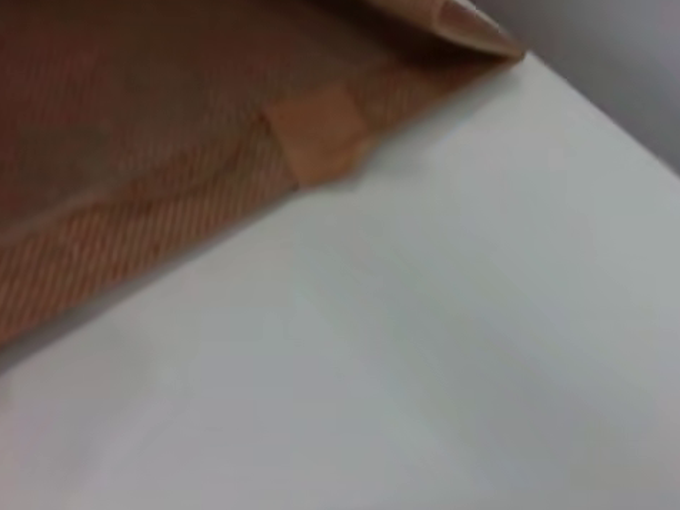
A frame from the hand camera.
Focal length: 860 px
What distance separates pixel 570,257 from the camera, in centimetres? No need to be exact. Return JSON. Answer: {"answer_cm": 31}
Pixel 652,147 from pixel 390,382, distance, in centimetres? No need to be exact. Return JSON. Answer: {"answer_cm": 20}
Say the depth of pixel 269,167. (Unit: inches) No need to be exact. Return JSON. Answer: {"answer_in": 12}
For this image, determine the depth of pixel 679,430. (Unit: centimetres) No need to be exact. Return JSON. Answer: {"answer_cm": 28}
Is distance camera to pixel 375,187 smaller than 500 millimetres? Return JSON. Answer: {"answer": true}
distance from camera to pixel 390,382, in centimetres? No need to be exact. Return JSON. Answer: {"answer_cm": 27}
